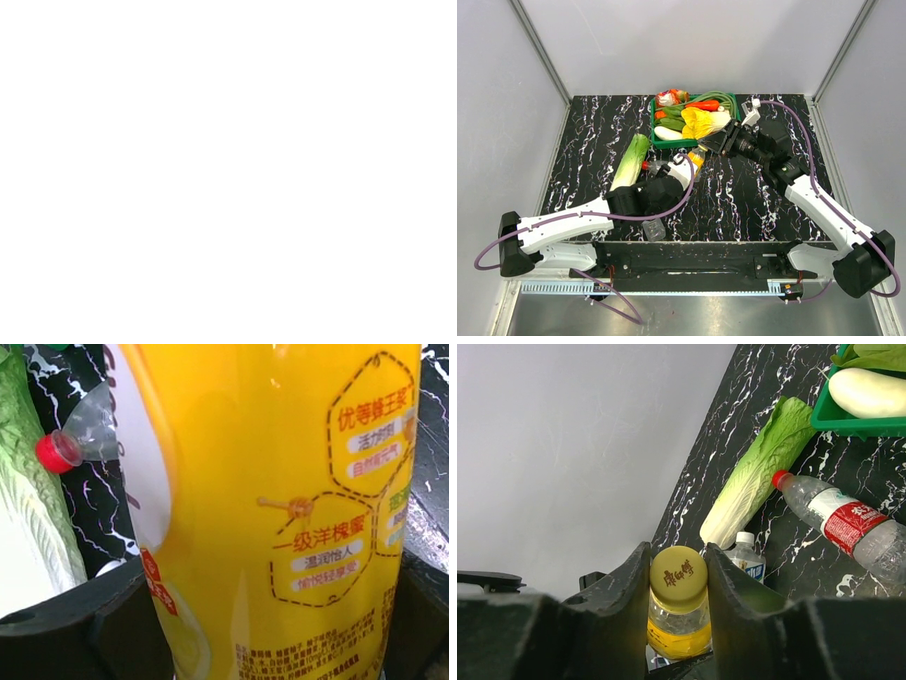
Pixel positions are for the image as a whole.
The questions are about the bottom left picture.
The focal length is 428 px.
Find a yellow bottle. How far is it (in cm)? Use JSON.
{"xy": [262, 436], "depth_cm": 6.5}
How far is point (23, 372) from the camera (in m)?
0.371
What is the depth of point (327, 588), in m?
0.080
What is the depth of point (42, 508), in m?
0.318
